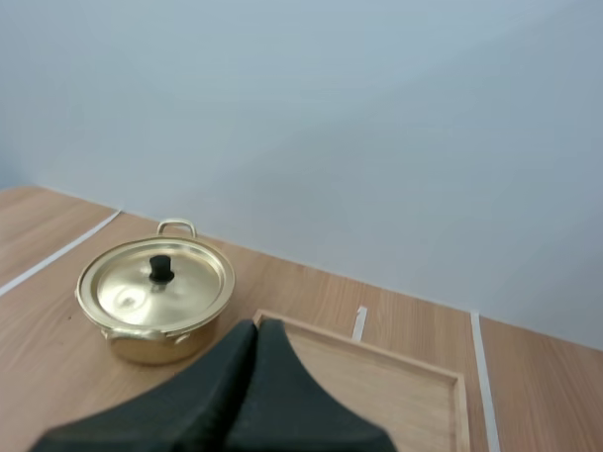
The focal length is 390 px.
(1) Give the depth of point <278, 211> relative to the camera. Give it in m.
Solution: 0.599 m
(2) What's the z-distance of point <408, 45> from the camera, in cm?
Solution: 43.6 cm
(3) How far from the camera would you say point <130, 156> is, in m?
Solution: 0.626 m
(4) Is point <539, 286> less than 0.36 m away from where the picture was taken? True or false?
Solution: false
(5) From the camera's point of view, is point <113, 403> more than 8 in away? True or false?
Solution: true
